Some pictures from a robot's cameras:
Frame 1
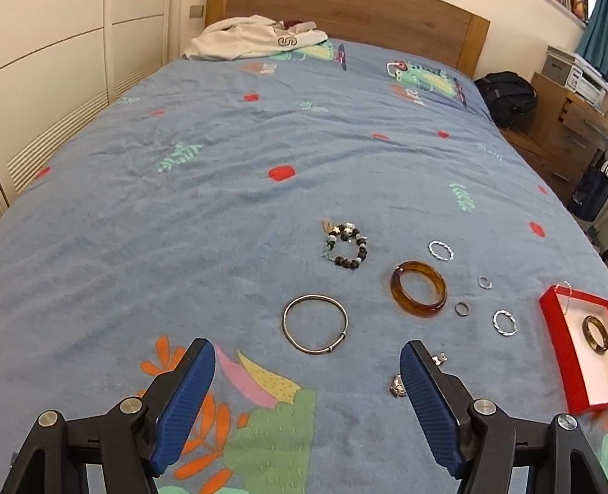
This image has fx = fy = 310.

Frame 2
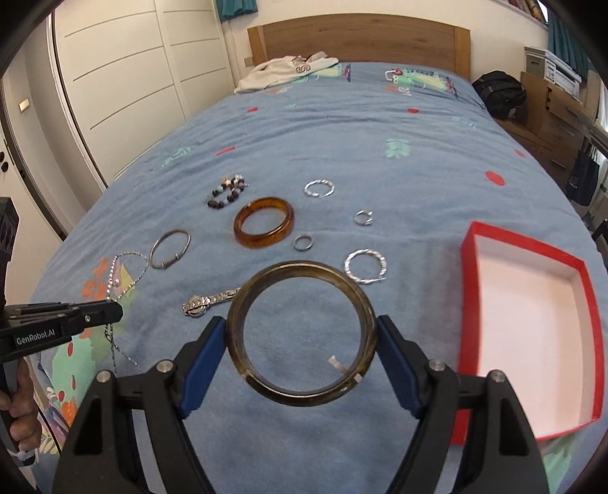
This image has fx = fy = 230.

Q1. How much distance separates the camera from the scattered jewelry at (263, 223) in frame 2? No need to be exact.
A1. 28 centimetres

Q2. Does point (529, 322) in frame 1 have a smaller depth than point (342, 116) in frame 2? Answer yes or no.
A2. yes

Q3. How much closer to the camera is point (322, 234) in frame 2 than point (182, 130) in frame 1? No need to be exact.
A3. 32 centimetres

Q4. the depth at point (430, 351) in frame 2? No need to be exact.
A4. 15 centimetres

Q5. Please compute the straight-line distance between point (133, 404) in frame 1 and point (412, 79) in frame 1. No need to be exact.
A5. 142 centimetres

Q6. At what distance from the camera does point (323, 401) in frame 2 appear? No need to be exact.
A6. 9 centimetres

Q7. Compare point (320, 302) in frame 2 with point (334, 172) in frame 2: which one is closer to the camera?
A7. point (320, 302) in frame 2

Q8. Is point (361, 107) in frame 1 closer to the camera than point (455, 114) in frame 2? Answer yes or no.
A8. no

